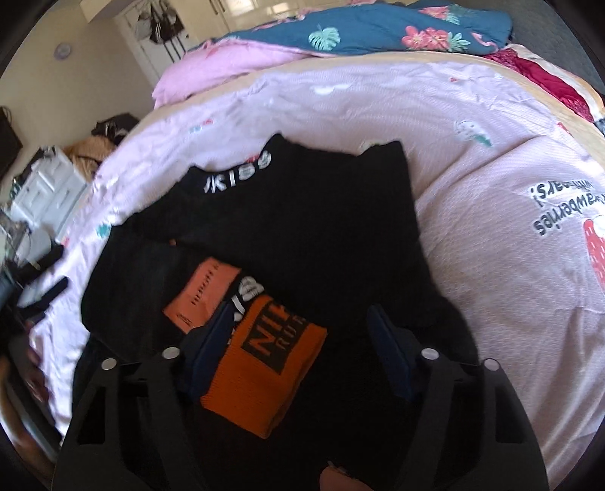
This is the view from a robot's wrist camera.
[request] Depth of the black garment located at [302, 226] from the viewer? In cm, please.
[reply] That's 18.7cm.
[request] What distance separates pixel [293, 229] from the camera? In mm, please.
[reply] About 188mm from the camera.
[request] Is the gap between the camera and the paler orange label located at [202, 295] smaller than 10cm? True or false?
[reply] false
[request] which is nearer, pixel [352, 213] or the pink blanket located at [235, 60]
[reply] Pixel [352, 213] is closest.
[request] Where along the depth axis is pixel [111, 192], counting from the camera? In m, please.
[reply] Its depth is about 0.405m.
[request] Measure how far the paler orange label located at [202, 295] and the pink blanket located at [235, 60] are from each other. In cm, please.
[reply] Roughly 99.3cm in a straight line.
